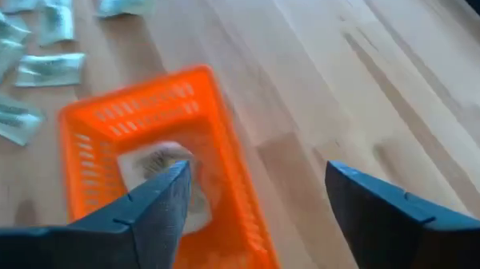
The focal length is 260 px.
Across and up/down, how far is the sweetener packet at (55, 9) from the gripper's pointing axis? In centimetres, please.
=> 20.7 cm to the left, 7.6 cm up.
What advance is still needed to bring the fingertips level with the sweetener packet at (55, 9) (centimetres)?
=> 21.0 cm.
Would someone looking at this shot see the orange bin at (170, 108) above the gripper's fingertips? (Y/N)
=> Y.
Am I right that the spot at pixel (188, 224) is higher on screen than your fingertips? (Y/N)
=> N.
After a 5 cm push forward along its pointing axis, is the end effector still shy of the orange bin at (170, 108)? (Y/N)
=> Y.
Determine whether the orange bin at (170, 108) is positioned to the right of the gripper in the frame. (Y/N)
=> N.
